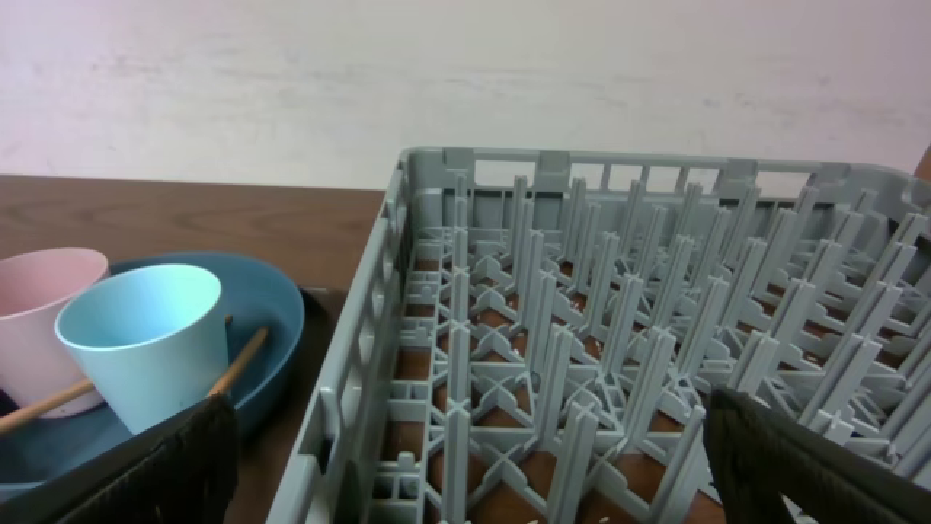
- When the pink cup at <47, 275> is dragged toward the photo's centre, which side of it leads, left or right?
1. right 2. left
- 1. right
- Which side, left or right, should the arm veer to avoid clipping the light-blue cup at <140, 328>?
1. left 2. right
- 2. right
